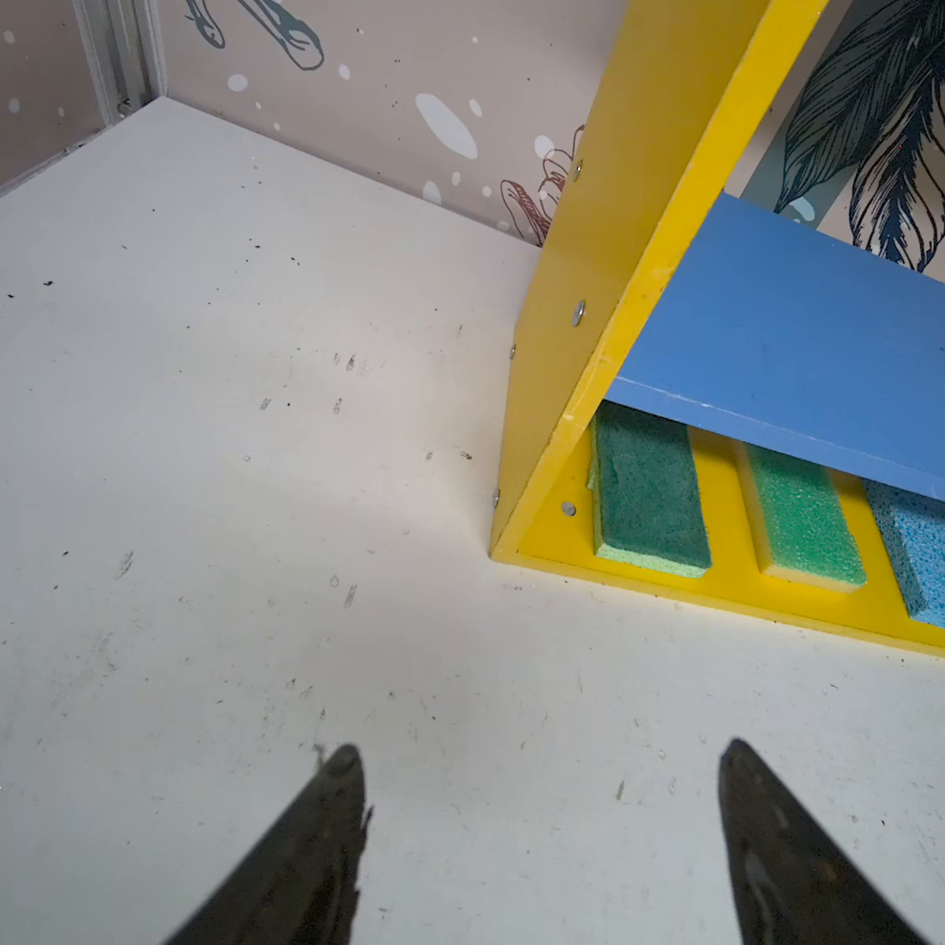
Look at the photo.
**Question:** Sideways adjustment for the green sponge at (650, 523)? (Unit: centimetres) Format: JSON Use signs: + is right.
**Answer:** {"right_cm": 6.5}

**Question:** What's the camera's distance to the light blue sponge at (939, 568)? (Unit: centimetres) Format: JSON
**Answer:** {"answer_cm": 37.9}

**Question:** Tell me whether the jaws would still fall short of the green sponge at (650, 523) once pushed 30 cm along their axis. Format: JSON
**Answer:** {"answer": false}

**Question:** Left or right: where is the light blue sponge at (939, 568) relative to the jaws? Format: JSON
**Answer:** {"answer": "right"}

